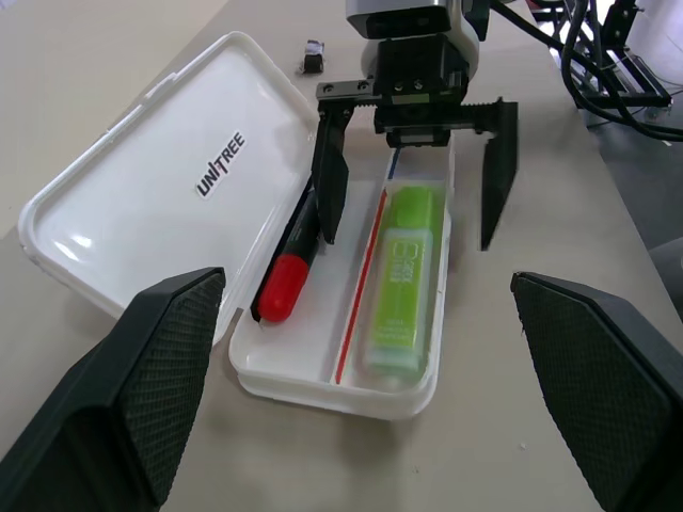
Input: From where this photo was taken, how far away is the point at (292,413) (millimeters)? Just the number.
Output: 173
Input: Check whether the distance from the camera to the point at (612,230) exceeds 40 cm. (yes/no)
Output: no
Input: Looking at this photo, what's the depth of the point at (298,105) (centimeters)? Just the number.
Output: 29.0
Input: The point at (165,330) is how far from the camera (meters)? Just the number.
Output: 0.070
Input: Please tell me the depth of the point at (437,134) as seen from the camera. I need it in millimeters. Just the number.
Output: 227
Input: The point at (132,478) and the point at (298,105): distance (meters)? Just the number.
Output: 0.266
